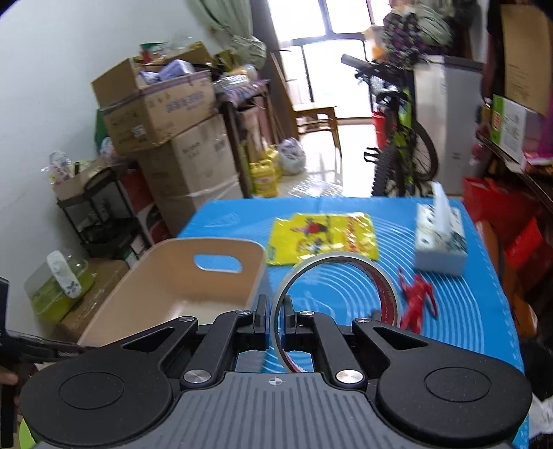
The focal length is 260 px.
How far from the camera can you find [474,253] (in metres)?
0.374

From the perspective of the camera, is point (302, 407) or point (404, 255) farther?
point (404, 255)

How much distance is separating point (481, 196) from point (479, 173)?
252 millimetres

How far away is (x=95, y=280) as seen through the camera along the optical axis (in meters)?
0.919

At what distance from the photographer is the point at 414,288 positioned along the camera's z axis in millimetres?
330

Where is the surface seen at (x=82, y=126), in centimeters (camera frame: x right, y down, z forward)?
(-107.4, -64.6, 102.4)

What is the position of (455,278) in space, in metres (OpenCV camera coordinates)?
(0.294, 0.058, 0.346)

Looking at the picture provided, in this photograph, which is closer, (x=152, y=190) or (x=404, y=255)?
(x=404, y=255)

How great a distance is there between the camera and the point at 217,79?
4.163ft

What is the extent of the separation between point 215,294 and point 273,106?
1.912m

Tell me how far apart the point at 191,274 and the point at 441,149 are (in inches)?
57.46

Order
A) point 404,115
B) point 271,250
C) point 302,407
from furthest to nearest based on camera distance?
point 404,115
point 271,250
point 302,407

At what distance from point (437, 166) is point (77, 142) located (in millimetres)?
2006

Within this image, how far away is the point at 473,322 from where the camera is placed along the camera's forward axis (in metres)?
0.278

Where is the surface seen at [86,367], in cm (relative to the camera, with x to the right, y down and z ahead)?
(-5.2, 3.4, 5.1)

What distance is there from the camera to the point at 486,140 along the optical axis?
789mm

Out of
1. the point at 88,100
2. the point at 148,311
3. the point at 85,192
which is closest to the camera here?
the point at 148,311

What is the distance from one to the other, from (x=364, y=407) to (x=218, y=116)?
1311 mm

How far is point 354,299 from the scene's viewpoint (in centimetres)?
36.9

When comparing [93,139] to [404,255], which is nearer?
[404,255]

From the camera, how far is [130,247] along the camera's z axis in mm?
1082

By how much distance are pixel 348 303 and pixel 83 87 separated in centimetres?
165.5

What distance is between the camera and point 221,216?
0.644 meters
